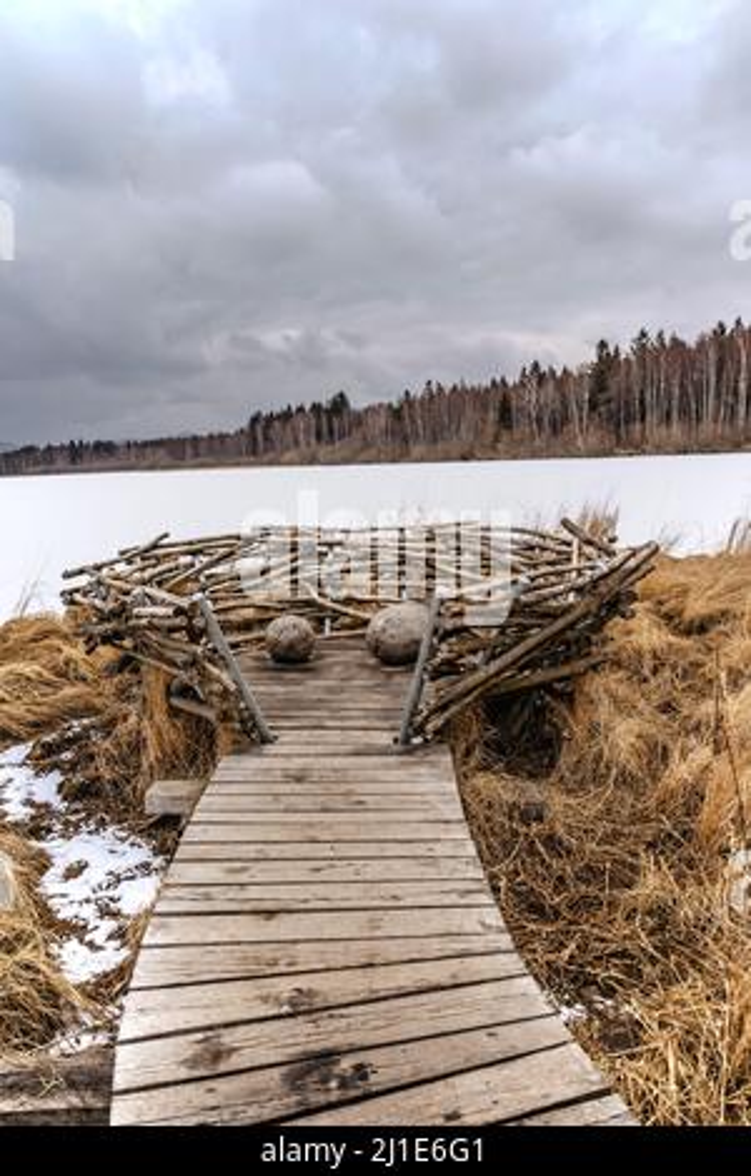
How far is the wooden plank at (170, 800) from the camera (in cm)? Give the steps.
Edges: (144, 797), (200, 796)
Actual span: about 31.3 cm
Apparent span = sqrt((200 - 144)^2 + (797 - 796)^2) = 56 px
Focal length: about 880 px
Distance = focal length * actual span / apparent span = 880 * 31.3 / 56 = 491.9 cm
